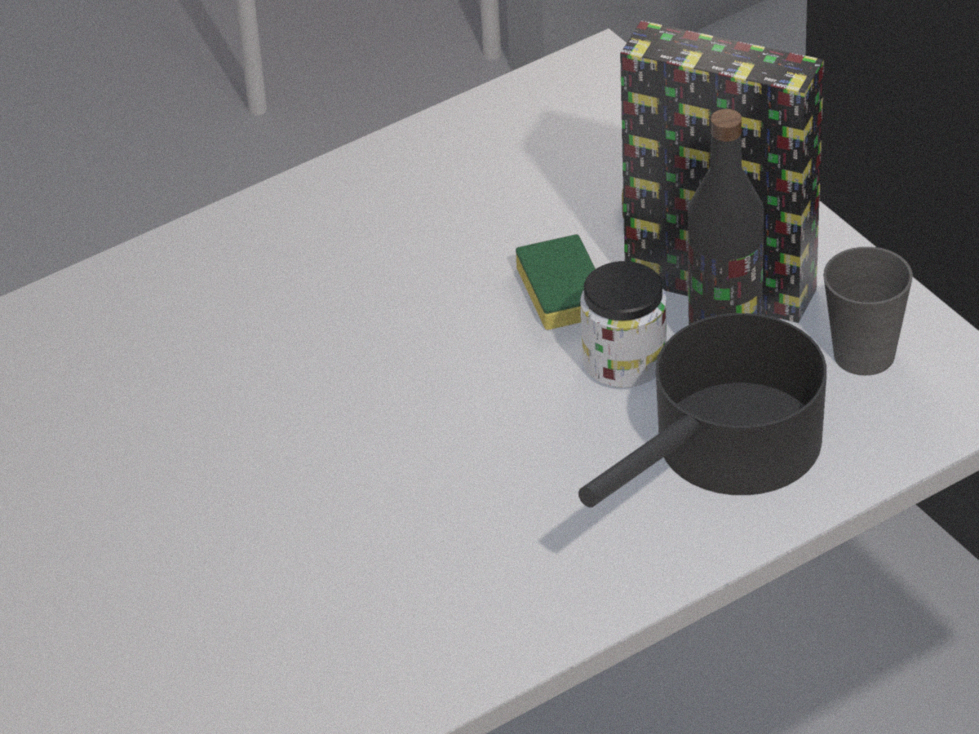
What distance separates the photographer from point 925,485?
3.26 meters

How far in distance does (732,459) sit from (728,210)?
9.83 inches

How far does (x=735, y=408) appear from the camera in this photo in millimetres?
3334

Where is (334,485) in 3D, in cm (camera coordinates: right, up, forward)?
(-15.5, -11.9, 328.1)

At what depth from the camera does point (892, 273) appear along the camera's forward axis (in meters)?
3.35

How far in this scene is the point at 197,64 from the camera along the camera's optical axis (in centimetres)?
510.5

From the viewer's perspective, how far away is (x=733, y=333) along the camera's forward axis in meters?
3.32

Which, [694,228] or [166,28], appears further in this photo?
[166,28]

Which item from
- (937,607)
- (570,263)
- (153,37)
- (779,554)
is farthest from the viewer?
(153,37)

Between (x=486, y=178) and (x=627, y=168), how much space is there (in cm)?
28.8

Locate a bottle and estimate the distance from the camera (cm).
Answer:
(725, 231), 325.7 cm

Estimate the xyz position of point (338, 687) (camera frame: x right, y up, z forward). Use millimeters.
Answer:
(-142, -302, 3078)

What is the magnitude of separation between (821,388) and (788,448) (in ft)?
0.22

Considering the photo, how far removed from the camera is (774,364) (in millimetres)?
3333

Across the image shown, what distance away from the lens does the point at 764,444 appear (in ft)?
10.49

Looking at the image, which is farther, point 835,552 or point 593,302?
point 835,552

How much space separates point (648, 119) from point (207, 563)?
63.8 centimetres

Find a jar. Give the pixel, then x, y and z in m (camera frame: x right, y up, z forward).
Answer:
[622,323], at (0.135, 0.044, 3.308)

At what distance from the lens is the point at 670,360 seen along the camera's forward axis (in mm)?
3292
